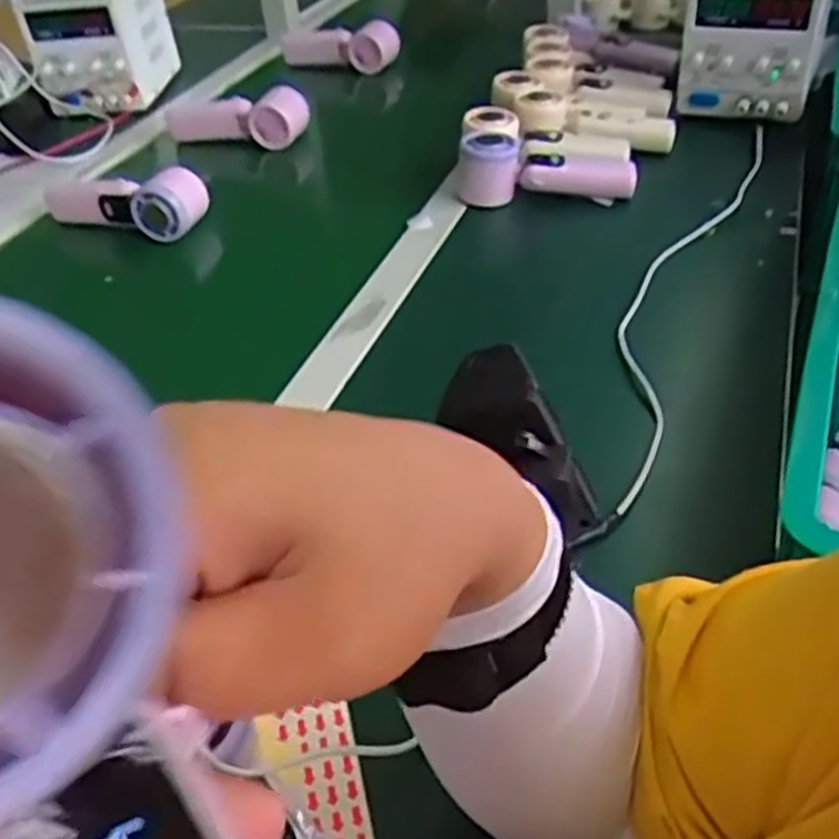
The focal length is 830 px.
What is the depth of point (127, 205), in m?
0.816
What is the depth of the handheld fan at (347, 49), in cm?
118.5
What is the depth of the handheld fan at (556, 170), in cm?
80.0
